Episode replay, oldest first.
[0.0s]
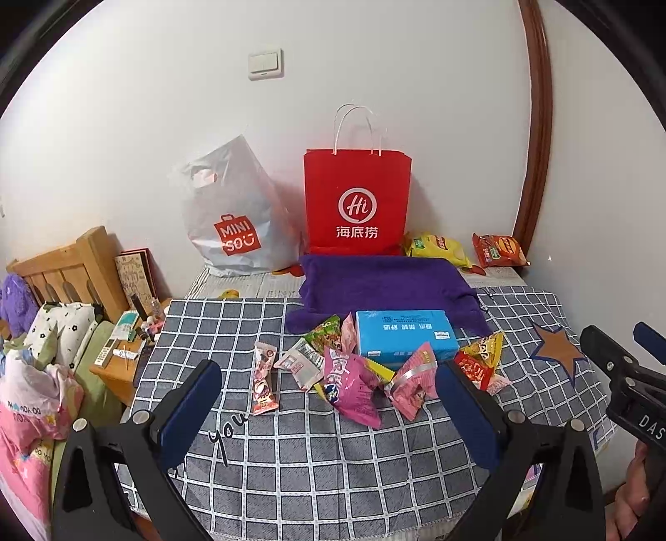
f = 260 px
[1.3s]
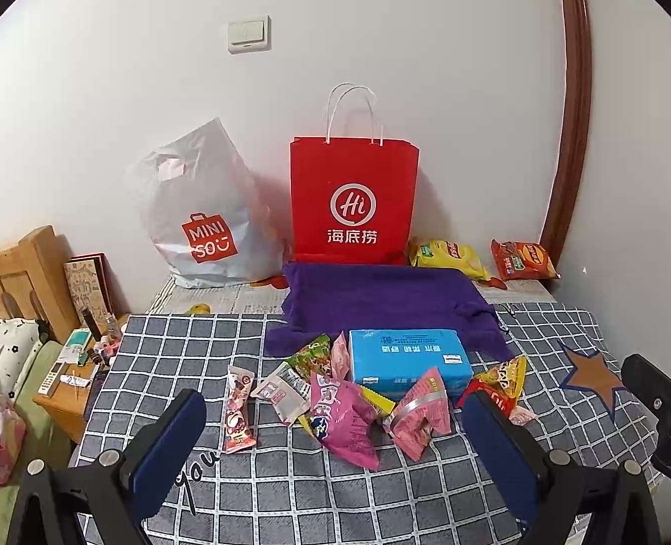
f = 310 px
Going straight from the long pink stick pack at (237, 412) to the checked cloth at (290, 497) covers 12 cm.
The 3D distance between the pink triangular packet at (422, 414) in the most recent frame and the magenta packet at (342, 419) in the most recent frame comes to 9 cm.
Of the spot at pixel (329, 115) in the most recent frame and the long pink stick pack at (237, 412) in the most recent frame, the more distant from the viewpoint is the spot at pixel (329, 115) in the most recent frame.
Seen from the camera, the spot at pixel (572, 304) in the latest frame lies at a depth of 65 cm.
